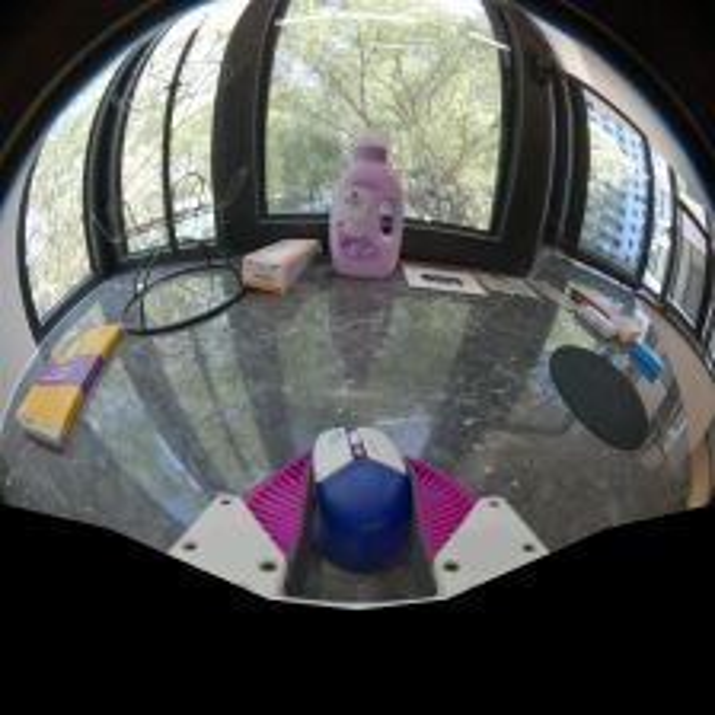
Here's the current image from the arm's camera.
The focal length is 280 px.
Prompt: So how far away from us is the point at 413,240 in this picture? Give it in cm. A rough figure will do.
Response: Roughly 55 centimetres from the viewpoint.

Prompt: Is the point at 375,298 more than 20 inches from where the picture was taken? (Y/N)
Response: N

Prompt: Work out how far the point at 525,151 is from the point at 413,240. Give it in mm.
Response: About 353 millimetres.

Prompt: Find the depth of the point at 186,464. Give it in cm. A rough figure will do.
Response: I'd estimate 18 centimetres.

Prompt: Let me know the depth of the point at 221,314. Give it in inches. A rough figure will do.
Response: I'd say 15 inches.

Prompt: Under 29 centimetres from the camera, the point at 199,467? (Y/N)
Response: Y

